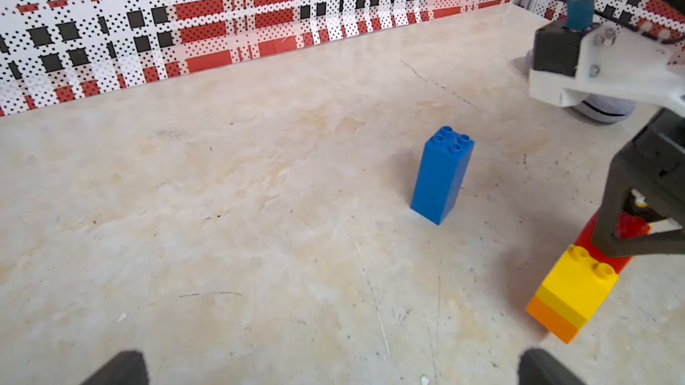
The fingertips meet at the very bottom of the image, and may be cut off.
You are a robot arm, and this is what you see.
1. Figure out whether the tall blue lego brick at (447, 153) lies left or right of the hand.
right
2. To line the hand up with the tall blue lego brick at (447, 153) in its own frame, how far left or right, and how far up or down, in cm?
right 9.8cm; down 5.9cm
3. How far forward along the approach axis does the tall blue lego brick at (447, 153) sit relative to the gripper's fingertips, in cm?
approx. 22.3cm
